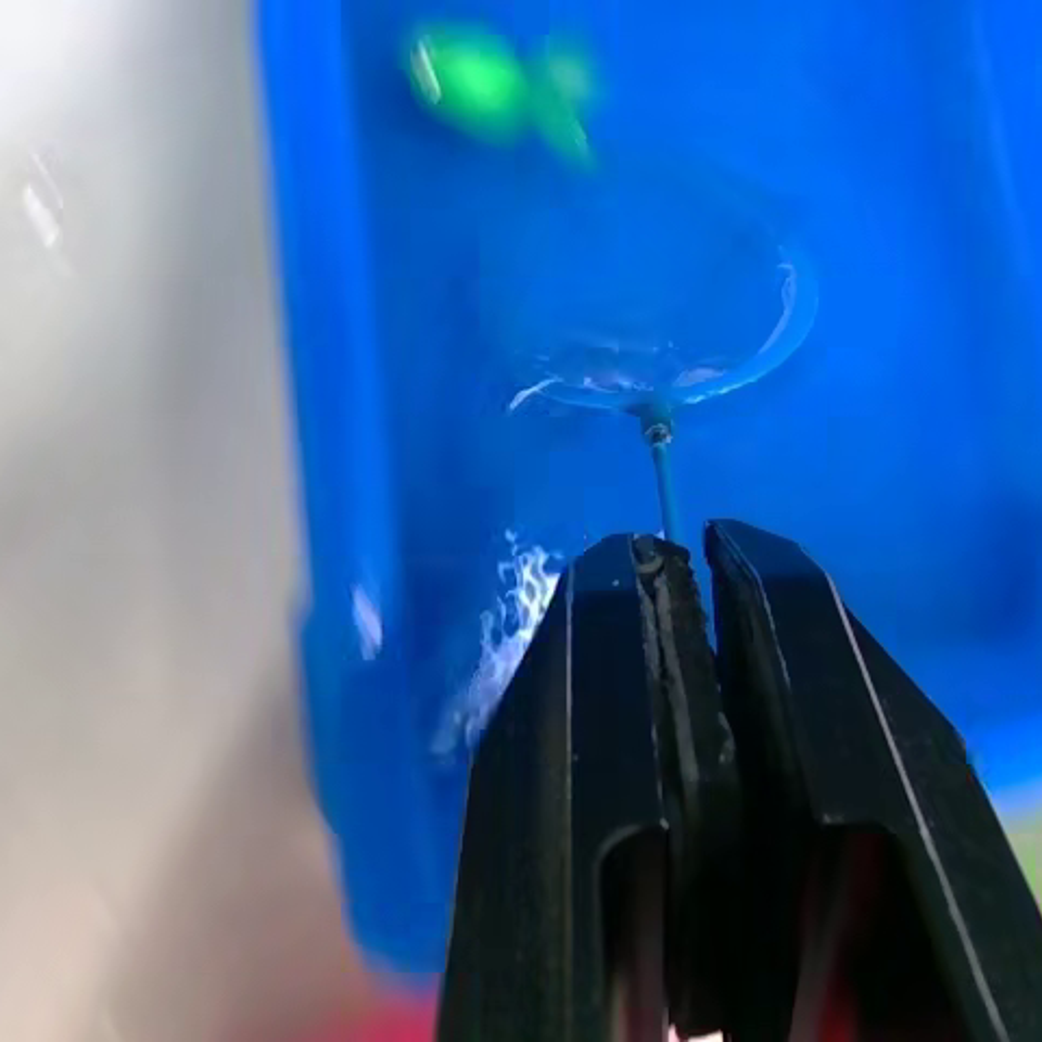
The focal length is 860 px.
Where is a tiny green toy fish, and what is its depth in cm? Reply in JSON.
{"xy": [496, 96], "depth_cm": 16.4}
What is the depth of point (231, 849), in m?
0.147
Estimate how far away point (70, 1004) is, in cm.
13.6
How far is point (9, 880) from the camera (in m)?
0.136
